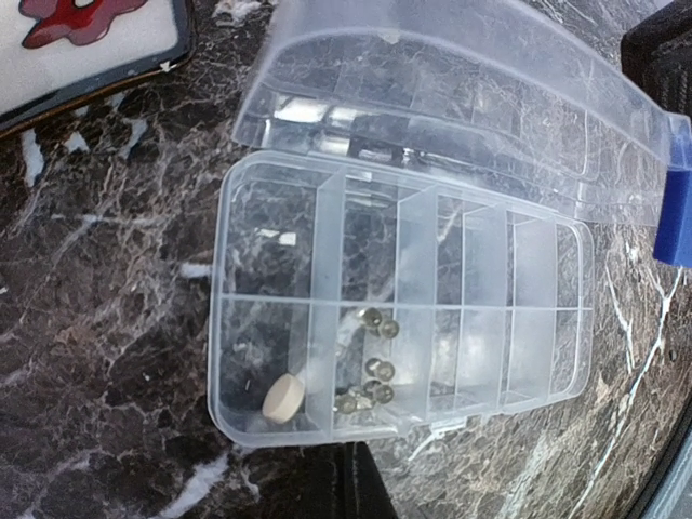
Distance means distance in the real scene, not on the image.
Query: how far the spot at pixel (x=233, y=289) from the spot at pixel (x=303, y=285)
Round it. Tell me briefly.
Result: About 0.02 m.
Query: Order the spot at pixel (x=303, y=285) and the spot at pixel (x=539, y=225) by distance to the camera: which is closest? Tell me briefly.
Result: Closer: the spot at pixel (x=303, y=285)
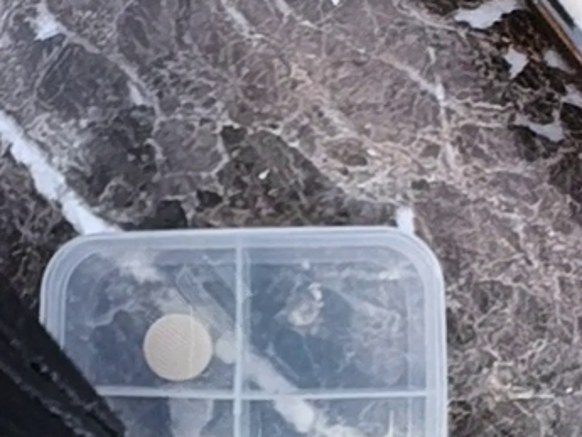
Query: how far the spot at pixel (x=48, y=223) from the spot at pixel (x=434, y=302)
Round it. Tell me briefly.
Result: About 0.08 m.
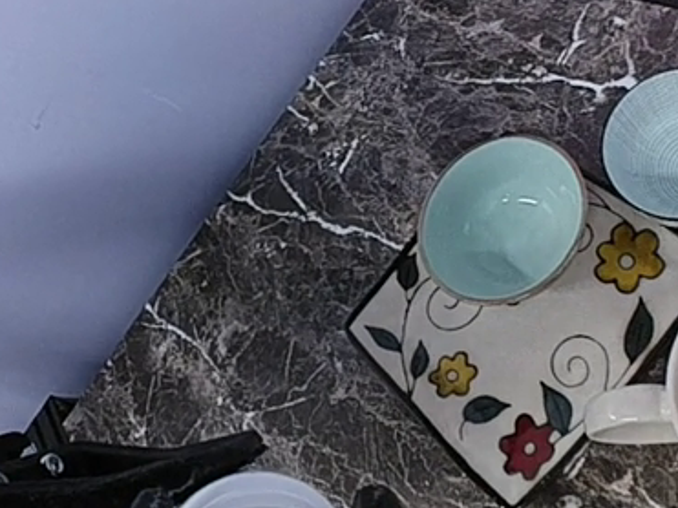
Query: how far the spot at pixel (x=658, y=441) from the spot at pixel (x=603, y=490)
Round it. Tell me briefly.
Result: About 0.07 m.
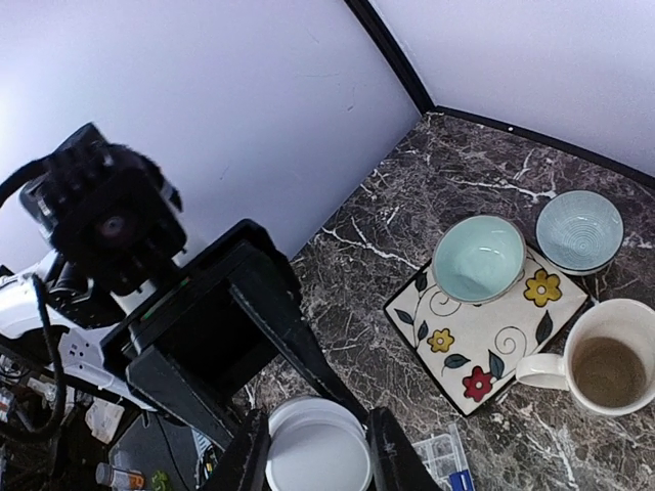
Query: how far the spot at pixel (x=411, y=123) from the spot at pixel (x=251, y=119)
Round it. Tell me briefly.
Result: About 0.38 m.
